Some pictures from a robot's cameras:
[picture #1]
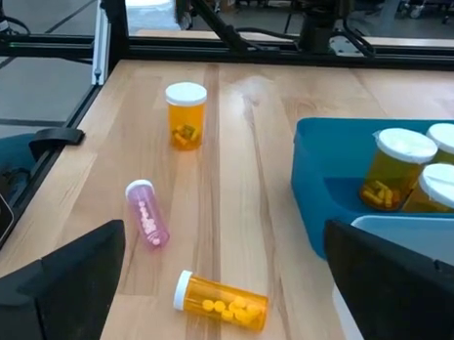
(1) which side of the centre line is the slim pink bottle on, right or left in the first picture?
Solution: Left
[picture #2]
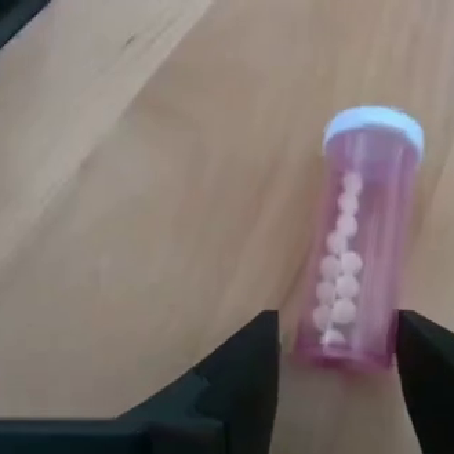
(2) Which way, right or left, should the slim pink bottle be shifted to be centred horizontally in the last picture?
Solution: Left
